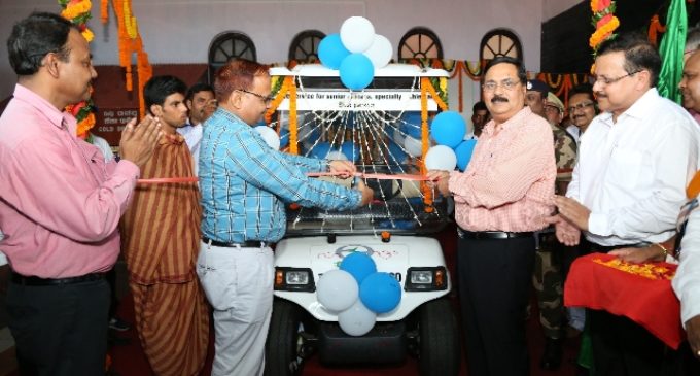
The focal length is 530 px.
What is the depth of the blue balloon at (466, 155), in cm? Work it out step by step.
Edges: (471, 138), (460, 171)
Physical size: about 19.5 cm
Apparent size = sqrt((471 - 460)^2 + (171 - 138)^2) = 35 px
Distance from the camera = focal length * physical size / apparent size = 530 * 19.5 / 35 = 295.3 cm
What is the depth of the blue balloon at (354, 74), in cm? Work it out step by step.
Edges: (356, 53), (356, 90)
Physical size: about 20.4 cm
Apparent size = 90 - 53 = 37 px
Distance from the camera = focal length * physical size / apparent size = 530 * 20.4 / 37 = 292.2 cm
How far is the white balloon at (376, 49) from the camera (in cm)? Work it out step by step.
Edges: (390, 41), (374, 67)
Physical size: about 18.2 cm
Apparent size = sqrt((390 - 374)^2 + (67 - 41)^2) = 31 px
Distance from the camera = focal length * physical size / apparent size = 530 * 18.2 / 31 = 311.2 cm
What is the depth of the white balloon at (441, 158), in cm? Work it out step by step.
Edges: (425, 159), (457, 159)
Physical size: about 17.3 cm
Apparent size = 457 - 425 = 32 px
Distance from the camera = focal length * physical size / apparent size = 530 * 17.3 / 32 = 286.5 cm
